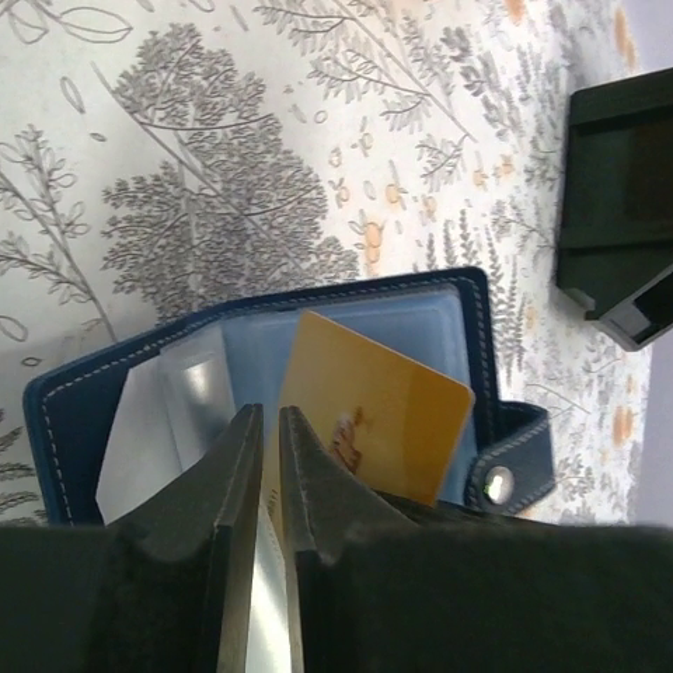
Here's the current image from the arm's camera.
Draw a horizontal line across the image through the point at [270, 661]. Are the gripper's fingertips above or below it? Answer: The gripper's fingertips appear above the point at [270, 661] in the image.
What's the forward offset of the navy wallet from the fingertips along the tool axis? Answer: 3.4 cm.
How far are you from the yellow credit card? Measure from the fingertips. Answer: About 2.8 cm from the yellow credit card.
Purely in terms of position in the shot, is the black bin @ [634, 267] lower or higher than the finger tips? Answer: In the shot, the black bin @ [634, 267] appears higher than the finger tips.
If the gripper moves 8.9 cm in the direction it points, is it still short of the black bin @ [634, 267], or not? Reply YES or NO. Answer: YES.
